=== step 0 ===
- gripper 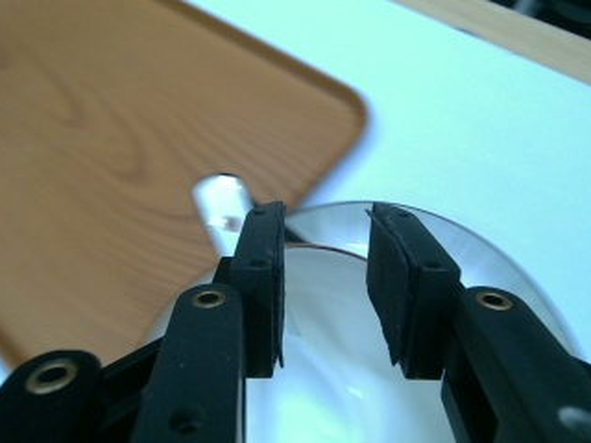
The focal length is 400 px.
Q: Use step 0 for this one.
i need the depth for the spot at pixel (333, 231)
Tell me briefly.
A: Depth: 22.2 cm.
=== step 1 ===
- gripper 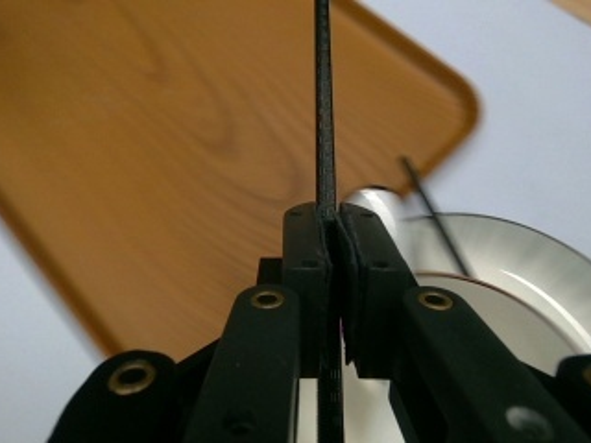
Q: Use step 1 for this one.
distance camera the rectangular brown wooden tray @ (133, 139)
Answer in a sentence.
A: I'd say 24.3 cm.
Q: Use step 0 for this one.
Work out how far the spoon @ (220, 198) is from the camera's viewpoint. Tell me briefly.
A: About 15.1 cm from the camera.
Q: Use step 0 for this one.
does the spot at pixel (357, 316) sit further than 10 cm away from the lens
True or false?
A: True
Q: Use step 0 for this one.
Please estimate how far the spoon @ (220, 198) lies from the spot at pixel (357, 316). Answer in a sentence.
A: My estimate is 7.9 cm.
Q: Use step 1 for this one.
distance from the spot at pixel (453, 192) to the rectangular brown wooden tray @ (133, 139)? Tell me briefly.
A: Looks like 19.6 cm.
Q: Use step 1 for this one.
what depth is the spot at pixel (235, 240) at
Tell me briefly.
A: Roughly 22.0 cm.
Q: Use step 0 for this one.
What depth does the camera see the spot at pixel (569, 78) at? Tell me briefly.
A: Approximately 30.9 cm.
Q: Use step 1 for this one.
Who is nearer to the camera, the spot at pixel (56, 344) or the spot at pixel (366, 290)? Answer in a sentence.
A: The spot at pixel (366, 290) is nearer.
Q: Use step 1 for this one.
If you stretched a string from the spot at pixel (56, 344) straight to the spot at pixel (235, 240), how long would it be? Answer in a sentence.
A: That's roughly 10.1 cm.
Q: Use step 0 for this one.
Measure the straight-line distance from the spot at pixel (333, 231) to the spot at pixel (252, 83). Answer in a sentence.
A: I get 14.7 cm.
